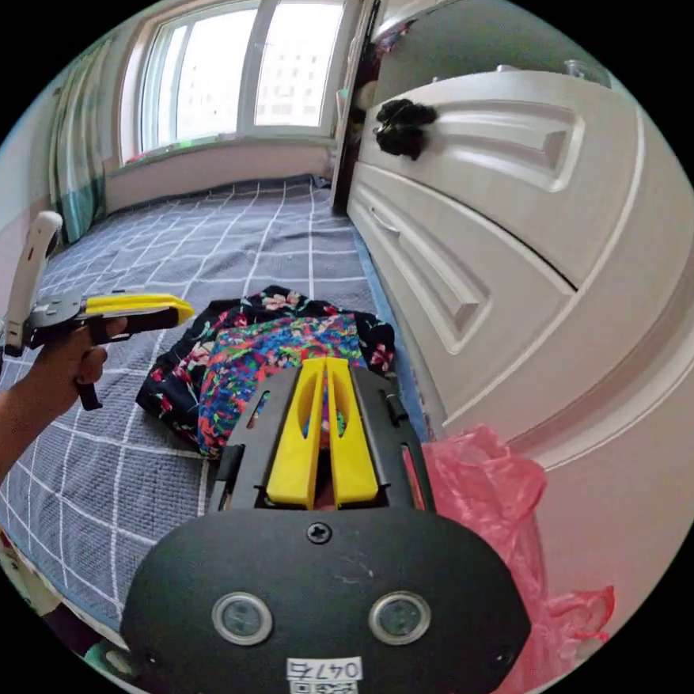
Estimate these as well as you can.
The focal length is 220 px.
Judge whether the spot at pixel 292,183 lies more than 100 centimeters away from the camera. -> yes
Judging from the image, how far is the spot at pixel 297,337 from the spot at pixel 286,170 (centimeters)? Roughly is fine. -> 150
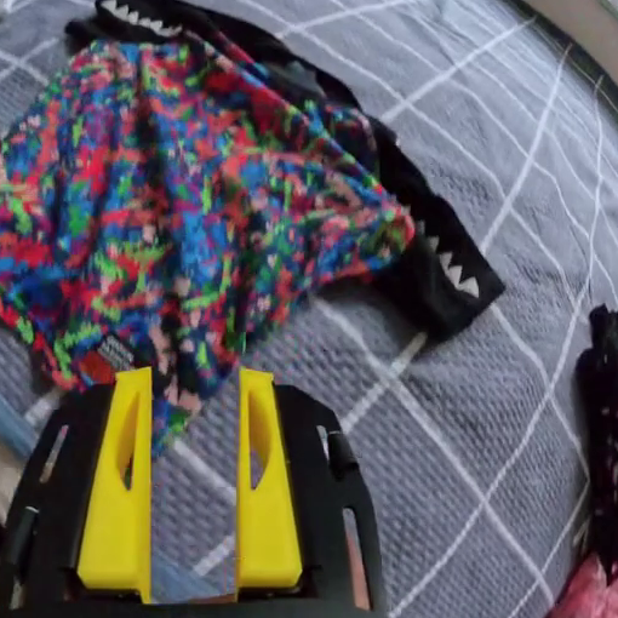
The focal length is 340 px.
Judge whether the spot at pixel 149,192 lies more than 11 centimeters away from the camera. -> yes
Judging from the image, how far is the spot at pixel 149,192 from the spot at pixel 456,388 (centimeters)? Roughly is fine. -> 29
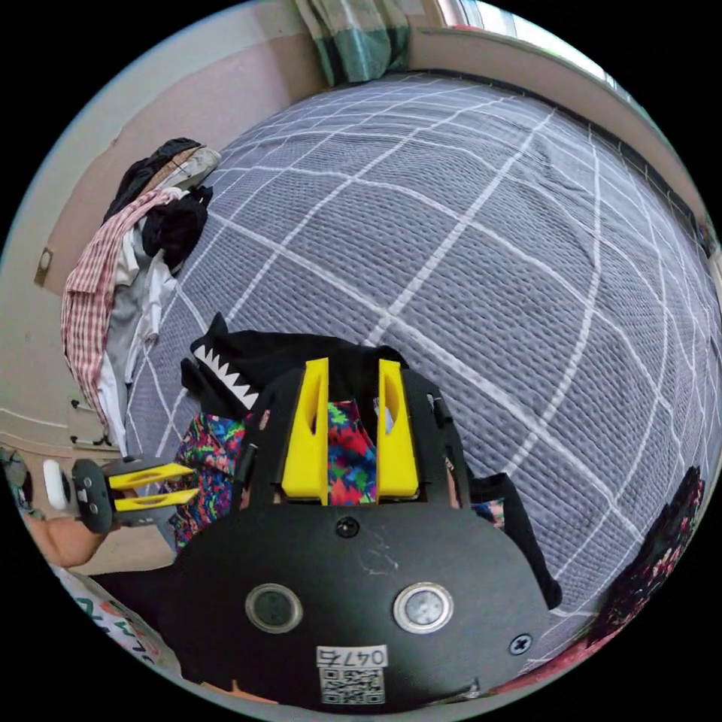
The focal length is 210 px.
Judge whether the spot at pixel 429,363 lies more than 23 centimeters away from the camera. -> no
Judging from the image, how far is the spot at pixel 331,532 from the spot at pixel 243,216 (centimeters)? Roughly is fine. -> 40
